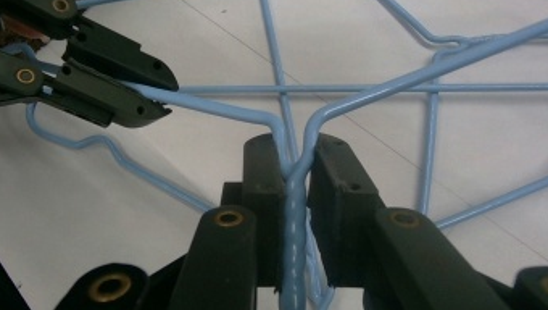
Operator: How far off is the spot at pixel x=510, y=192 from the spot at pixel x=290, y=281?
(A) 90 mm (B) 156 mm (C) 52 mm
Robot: (B)
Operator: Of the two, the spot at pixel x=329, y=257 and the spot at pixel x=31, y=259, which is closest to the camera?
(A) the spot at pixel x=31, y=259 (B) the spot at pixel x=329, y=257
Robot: (B)
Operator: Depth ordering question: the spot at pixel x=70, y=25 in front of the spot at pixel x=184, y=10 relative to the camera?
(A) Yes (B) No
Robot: (A)
